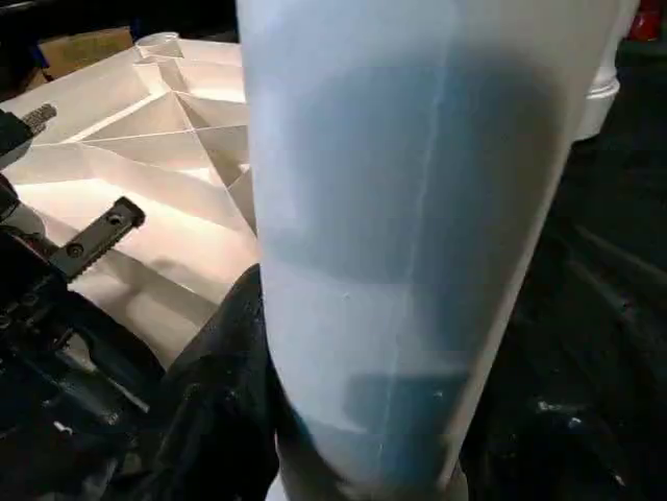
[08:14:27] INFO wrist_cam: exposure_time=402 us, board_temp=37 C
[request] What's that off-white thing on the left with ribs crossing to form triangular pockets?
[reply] It is a ribbed plastic panel that looks like the underside of a table or stool.
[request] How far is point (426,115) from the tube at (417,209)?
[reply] About 0.4 in.
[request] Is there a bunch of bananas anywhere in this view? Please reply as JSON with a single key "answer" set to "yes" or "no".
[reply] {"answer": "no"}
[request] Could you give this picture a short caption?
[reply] Pale plastic column near a robot gripper
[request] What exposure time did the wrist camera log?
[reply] 402 us
